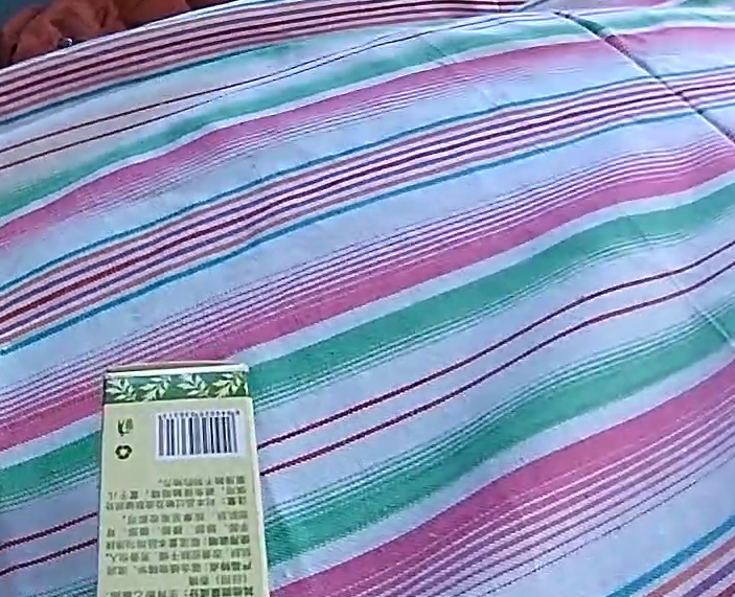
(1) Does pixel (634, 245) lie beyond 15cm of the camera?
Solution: Yes
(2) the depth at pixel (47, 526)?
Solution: 15.0cm
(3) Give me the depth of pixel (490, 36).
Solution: 31.2cm
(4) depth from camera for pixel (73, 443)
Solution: 16.7cm
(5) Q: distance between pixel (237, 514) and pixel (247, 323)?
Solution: 9.4cm
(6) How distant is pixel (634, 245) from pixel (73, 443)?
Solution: 19.5cm
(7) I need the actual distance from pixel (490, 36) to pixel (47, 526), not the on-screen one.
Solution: 29.9cm
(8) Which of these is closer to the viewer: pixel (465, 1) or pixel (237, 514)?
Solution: Pixel (237, 514)
